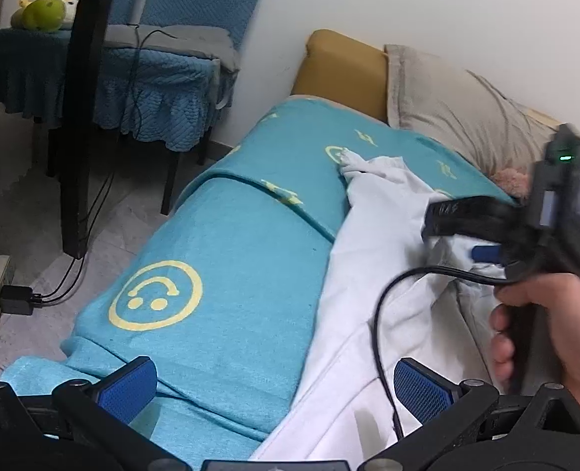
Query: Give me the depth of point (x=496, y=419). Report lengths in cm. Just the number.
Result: 7.9
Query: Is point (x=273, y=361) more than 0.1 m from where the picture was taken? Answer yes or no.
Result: yes
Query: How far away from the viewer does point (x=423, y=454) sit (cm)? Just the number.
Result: 6.0
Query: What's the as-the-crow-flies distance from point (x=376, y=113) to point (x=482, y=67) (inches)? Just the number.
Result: 17.4
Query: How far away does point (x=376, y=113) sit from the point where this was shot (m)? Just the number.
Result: 0.962
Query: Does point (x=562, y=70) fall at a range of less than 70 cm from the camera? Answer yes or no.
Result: no
